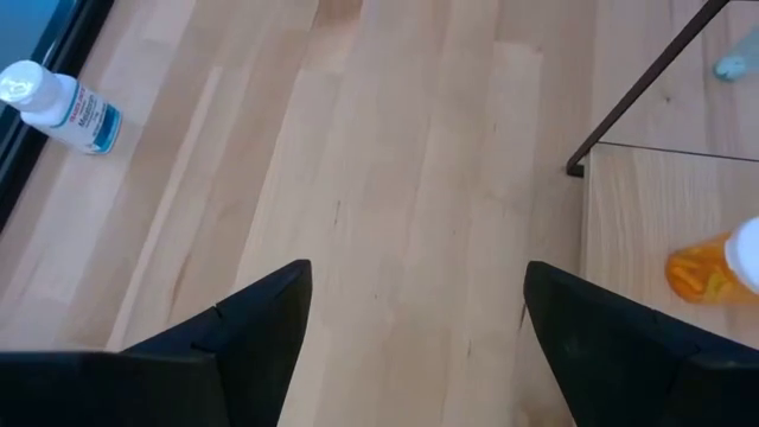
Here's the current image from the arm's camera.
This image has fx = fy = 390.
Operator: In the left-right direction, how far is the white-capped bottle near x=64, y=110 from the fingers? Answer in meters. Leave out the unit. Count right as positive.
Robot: -0.29
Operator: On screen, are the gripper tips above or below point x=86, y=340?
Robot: above
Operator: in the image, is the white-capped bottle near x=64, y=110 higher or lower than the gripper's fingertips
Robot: higher
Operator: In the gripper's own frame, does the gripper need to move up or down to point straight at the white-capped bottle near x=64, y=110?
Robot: up
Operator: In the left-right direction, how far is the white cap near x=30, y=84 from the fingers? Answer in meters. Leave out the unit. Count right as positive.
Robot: -0.30
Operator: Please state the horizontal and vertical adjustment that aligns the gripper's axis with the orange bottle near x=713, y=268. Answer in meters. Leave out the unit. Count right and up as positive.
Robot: +0.18, -0.05
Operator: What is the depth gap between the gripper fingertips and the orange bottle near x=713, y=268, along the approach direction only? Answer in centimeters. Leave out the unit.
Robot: 10
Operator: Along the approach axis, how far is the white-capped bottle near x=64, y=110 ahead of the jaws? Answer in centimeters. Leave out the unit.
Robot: 24
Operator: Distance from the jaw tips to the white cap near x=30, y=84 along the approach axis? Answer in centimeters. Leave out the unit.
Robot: 23
